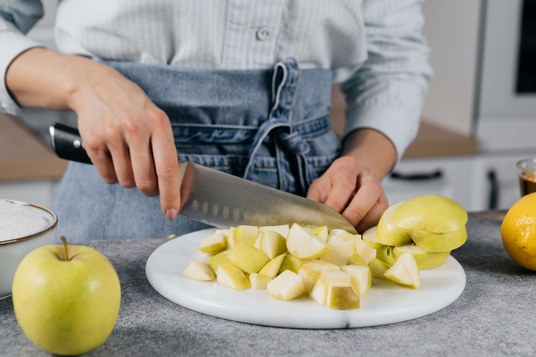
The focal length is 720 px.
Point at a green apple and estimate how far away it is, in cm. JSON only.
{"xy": [430, 214], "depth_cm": 66.4}
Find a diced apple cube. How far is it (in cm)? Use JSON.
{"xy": [247, 257], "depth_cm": 64.2}
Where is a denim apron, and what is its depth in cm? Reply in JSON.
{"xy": [212, 137], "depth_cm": 81.7}
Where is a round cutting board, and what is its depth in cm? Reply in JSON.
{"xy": [299, 307], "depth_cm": 60.5}
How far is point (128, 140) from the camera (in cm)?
70.3
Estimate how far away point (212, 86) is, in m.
0.811
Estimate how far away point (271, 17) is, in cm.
82.3
